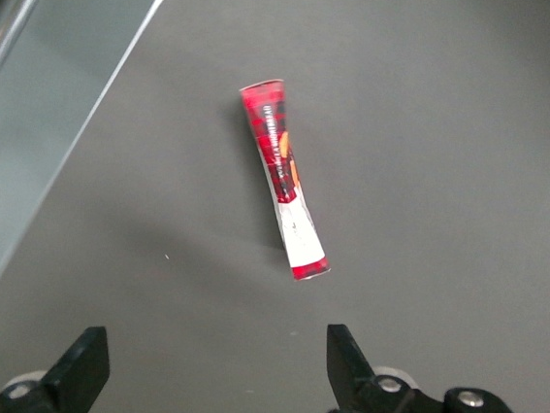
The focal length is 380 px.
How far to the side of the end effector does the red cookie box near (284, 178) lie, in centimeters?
Right by 6 cm

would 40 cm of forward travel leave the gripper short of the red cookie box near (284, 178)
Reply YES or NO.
NO

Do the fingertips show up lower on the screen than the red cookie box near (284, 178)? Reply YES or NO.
YES

